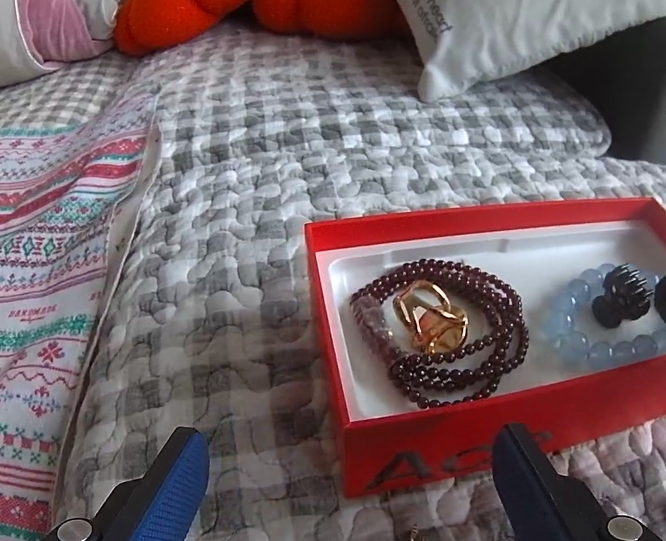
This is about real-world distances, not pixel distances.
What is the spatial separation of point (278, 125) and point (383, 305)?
0.888ft

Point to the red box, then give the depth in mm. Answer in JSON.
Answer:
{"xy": [595, 414], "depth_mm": 158}

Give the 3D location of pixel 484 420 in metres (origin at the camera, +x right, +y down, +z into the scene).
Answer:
(0.047, 0.046, 0.140)

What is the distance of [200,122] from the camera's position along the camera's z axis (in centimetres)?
42.0

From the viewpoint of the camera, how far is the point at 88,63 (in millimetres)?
675

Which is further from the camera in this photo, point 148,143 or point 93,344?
point 148,143

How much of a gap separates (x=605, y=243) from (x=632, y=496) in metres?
0.12

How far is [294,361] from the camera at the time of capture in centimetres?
21.5

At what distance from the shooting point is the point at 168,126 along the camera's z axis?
41.4 cm

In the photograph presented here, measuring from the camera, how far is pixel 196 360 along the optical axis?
0.22 metres

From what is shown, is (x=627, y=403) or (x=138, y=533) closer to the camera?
(x=138, y=533)

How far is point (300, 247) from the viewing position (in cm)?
26.8

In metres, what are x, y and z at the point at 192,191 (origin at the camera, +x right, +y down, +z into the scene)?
(-0.096, -0.054, 0.321)

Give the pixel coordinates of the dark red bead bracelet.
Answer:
(446, 329)

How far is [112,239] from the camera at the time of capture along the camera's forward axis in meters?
0.32

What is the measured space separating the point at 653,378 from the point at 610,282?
4.7cm

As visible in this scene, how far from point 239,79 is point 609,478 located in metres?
0.49

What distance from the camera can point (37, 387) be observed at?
0.788 feet

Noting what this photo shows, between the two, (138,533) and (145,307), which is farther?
(145,307)
